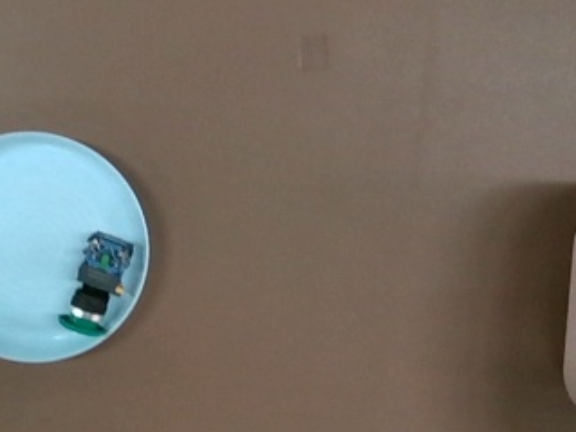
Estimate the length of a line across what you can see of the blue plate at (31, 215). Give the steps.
Physical size ≈ 18.5 cm
Edge pixels: (31, 132), (31, 362)
Apparent size = 362 - 132 = 230 px
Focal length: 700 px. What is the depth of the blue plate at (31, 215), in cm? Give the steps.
Depth = focal length * physical size / apparent size = 700 * 18.5 / 230 = 56.3 cm
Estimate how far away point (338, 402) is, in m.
0.60
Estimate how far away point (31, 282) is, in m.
0.57
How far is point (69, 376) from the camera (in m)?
0.58
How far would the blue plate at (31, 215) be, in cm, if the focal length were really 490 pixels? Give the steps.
Depth = focal length * physical size / apparent size = 490 * 18.5 / 230 = 39.4 cm
